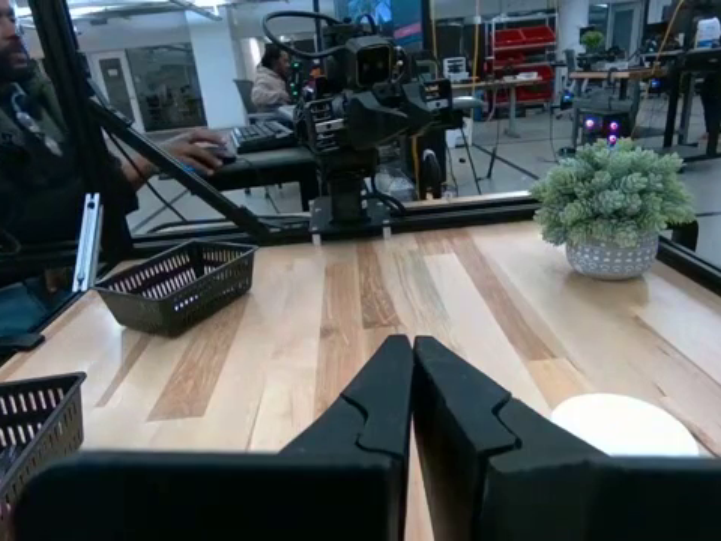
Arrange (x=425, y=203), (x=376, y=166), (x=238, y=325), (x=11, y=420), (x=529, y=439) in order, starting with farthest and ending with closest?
1. (x=425, y=203)
2. (x=376, y=166)
3. (x=238, y=325)
4. (x=11, y=420)
5. (x=529, y=439)

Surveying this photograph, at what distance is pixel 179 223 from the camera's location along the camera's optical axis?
0.878 m

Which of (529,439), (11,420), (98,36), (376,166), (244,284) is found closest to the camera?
(529,439)

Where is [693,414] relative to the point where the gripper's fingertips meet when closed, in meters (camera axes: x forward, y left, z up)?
(0.225, -0.220, -0.080)

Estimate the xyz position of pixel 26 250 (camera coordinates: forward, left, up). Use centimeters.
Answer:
(79.9, 54.8, 3.3)

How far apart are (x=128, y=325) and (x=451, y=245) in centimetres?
42.5

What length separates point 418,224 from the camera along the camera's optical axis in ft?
2.510

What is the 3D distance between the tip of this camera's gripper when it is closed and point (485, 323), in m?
0.387

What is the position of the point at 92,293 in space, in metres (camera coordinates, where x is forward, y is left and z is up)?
(0.644, 0.354, -0.031)

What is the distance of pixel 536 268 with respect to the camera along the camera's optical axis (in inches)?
23.28

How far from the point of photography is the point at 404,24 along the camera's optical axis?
1.030 meters

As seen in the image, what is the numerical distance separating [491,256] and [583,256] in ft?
0.439

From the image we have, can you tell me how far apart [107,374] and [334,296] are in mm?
246

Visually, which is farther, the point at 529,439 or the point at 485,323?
the point at 485,323

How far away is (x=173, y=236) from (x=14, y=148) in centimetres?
30.6

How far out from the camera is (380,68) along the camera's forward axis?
563 millimetres

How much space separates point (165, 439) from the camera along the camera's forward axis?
362 mm

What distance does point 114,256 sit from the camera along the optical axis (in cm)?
74.3

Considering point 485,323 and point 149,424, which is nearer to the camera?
point 149,424

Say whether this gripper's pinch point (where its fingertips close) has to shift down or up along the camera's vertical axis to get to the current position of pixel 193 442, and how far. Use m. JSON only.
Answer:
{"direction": "down", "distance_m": 0.106}

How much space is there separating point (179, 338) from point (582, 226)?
0.433 m

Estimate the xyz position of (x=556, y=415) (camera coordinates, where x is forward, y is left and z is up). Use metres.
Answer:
(0.345, -0.140, -0.104)

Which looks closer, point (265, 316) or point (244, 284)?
point (265, 316)

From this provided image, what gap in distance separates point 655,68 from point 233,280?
4.786m

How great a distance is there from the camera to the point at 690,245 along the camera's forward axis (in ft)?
2.018

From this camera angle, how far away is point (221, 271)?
54.6 centimetres

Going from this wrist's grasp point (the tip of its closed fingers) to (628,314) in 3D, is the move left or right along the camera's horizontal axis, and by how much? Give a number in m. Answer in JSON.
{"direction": "right", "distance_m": 0.248}
